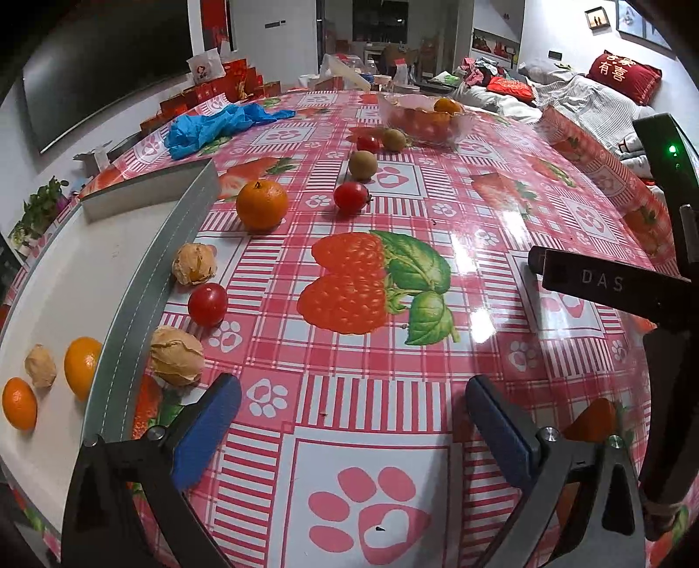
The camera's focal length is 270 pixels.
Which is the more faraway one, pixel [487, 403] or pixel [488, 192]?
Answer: Comparing pixel [488, 192] and pixel [487, 403], the more distant object is pixel [488, 192].
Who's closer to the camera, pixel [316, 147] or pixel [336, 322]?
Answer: Looking at pixel [316, 147] and pixel [336, 322], the camera sits closer to pixel [336, 322].
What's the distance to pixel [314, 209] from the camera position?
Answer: The depth of pixel [314, 209] is 19.4 centimetres.
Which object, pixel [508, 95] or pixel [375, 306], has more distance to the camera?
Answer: Given pixel [508, 95] and pixel [375, 306], the farther one from the lens is pixel [508, 95].
